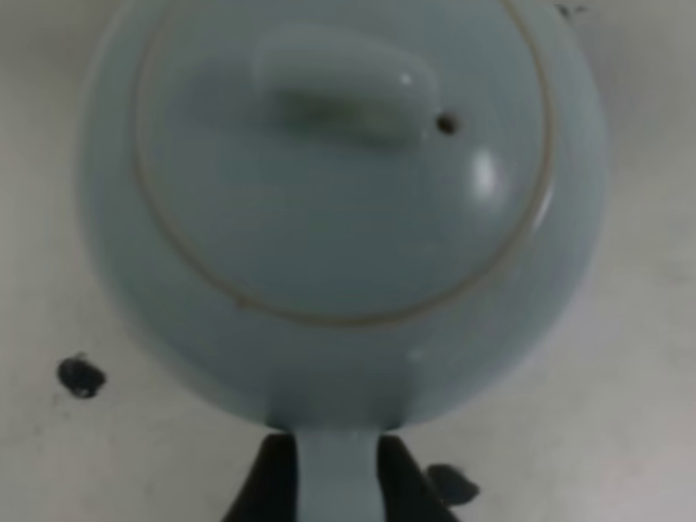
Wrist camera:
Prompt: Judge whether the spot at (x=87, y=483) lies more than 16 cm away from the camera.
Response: Yep

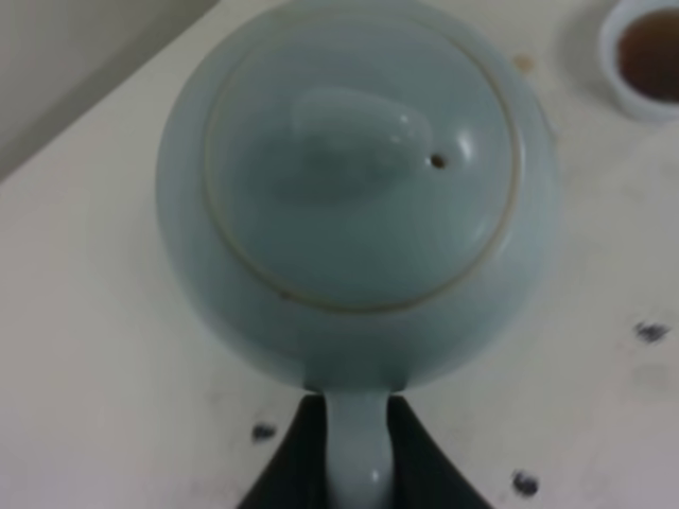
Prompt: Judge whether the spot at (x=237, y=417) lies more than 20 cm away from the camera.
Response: Yep

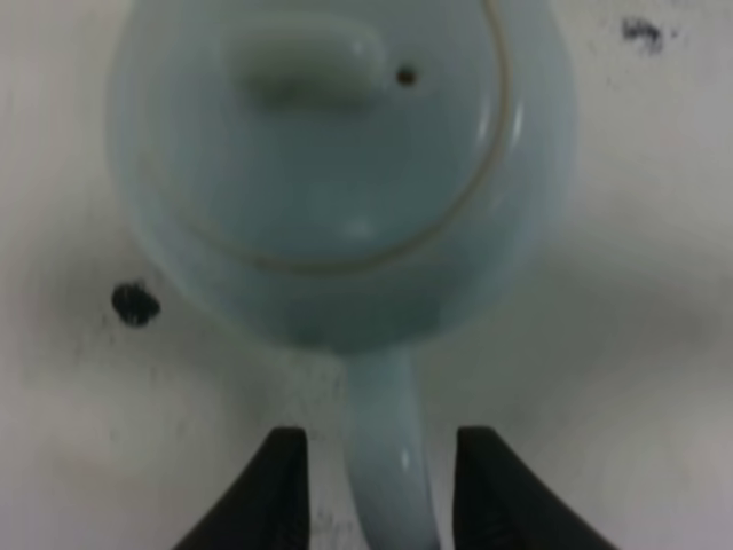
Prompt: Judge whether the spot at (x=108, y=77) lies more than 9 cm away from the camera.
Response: Yep

